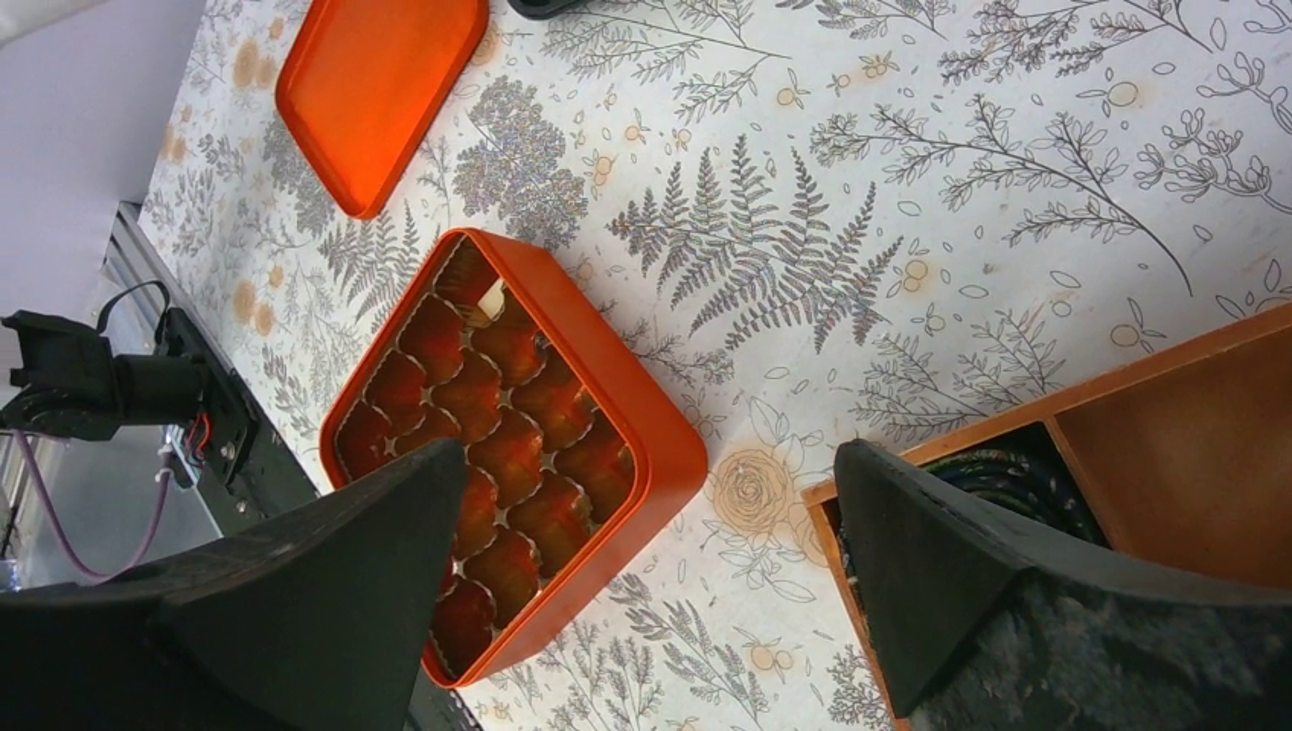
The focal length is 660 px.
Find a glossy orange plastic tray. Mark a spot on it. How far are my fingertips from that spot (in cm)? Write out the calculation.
Where the fingertips would meet: at (648, 454), depth ≈ 14.9 cm
Glossy orange plastic tray: at (500, 369), depth ≈ 35.5 cm
Ahead = object depth - fingertip depth = 35.5 - 14.9 = 20.6 cm
Right of the fingertips ≈ -8.1 cm
Down from the fingertips ≈ -2.0 cm
Straight-line distance = sqrt(ahead^2 + right^2 + down^2) = sqrt(20.6^2 + (-8.1)^2 + (-2.0)^2) = 22.2 cm
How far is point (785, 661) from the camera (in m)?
0.30
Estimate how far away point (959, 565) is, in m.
0.09
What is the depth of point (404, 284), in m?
0.46
